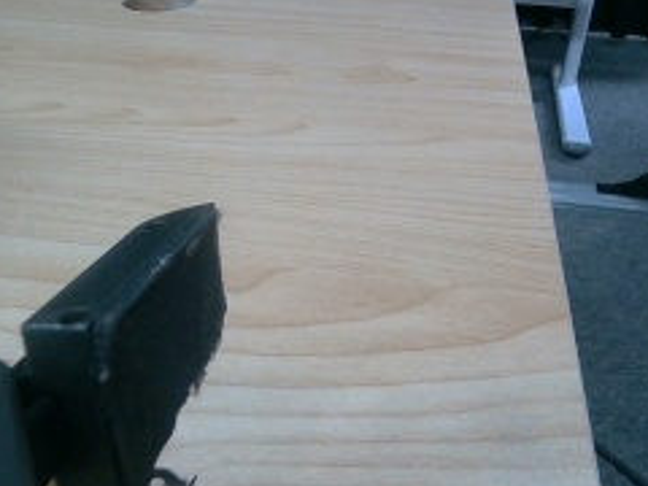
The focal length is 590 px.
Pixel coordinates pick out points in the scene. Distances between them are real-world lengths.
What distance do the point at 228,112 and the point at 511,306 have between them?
0.550 ft

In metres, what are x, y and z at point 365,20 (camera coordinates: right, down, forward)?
(0.028, -0.149, 0.383)

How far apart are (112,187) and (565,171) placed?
1226mm

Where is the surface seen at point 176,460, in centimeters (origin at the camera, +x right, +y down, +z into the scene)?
(-3.4, 5.1, 14.5)

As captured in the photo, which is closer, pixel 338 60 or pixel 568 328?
pixel 568 328

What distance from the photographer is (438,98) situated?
0.953 ft

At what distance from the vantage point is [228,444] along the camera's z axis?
0.15m

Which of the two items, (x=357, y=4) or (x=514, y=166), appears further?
(x=357, y=4)

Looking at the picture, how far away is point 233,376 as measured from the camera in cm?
16.2

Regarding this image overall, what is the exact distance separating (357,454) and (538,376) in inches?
2.13

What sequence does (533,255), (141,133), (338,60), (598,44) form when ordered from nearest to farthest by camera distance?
(533,255)
(141,133)
(338,60)
(598,44)

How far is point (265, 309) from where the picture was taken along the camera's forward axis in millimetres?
182

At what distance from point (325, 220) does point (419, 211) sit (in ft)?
0.12

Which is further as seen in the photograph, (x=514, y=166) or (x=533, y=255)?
(x=514, y=166)

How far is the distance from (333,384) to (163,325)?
86 mm

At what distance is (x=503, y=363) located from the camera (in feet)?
0.53

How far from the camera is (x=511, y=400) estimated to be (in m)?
0.15

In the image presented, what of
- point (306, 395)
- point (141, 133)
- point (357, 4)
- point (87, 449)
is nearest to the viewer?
point (87, 449)

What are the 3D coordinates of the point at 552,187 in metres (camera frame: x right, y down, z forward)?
(0.498, -0.121, 1.231)

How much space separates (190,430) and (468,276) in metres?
0.10

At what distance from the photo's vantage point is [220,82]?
0.31 meters

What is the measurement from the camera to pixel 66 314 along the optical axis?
0.07 meters

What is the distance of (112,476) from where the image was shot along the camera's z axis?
0.07 metres
